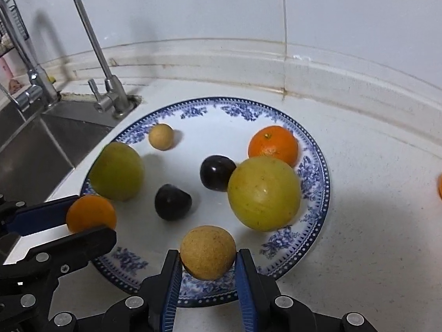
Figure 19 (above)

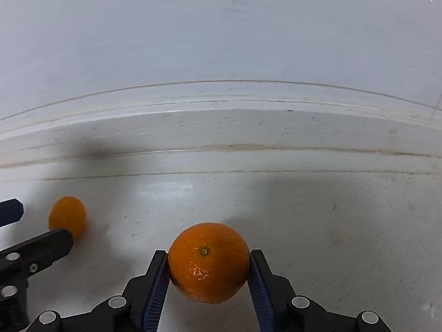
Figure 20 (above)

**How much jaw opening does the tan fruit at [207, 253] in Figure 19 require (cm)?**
A grasp on the tan fruit at [207, 253] in Figure 19 requires a jaw opening of about 2.7 centimetres.

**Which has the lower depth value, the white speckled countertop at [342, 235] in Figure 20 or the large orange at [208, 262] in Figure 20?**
From the camera's viewpoint, the closer of the white speckled countertop at [342, 235] in Figure 20 and the large orange at [208, 262] in Figure 20 is the large orange.

